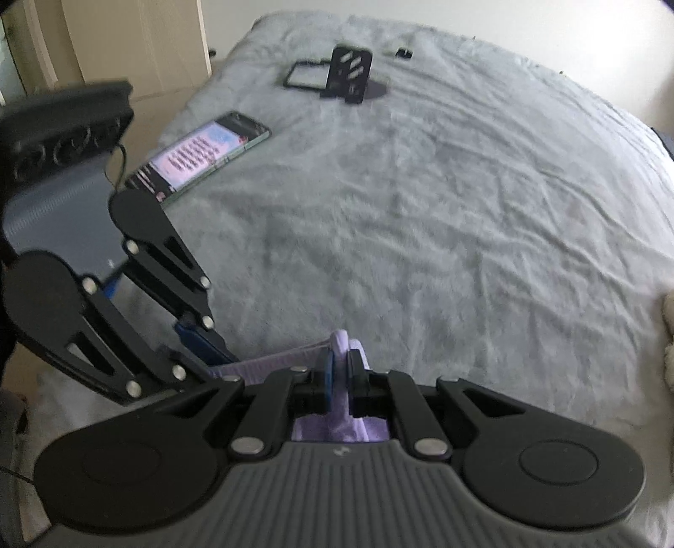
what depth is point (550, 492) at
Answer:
3.3 cm
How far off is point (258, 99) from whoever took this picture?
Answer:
36.3 cm
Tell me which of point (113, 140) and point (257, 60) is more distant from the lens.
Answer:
point (257, 60)
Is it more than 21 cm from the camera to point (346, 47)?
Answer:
yep
